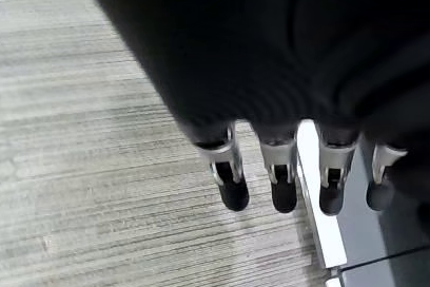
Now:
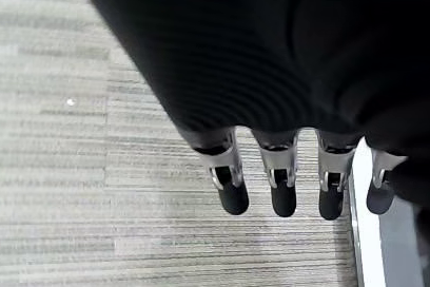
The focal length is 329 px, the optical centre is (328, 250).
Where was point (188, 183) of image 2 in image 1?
[111, 160]
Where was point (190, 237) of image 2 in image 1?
[129, 221]
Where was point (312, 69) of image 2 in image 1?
on the gripper
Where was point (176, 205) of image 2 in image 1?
[104, 187]
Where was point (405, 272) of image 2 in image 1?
[360, 224]
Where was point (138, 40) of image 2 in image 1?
on the gripper
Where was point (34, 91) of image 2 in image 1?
out of view
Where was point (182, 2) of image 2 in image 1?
on the gripper
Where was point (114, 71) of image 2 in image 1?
out of view
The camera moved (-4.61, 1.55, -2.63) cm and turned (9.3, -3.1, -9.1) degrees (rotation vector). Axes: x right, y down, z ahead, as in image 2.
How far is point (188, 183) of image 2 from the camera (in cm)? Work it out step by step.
Match in image 1: (111, 160)
Lens distortion: small
Corrected for the turn = (111, 160) rotated by (-9.3, 3.1, 9.1) degrees = (155, 188)
Parallax in x = 155 - 188 = -33 px
Pixels from centre = 155 - 328 = -173 px
Depth = (focal length × move right - pixels from centre × move ahead) / parallax = (329 × (-4.61) - (-173) × (-2.63)) / (-33) = (-1516.69 - 454.99) / (-33) = -1971.68 / (-33) = 59.7 cm
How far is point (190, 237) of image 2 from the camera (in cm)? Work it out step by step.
Match in image 1: (129, 221)
Lens distortion: small
Corrected for the turn = (129, 221) rotated by (-9.3, 3.1, 9.1) degrees = (157, 246)
Parallax in x = 157 - 190 = -33 px
Pixels from centre = 157 - 328 = -171 px
Depth = (focal length × move right - pixels from centre × move ahead) / parallax = (329 × (-4.61) - (-171) × (-2.63)) / (-33) = (-1516.69 - 449.73) / (-33) = -1966.42 / (-33) = 59.6 cm
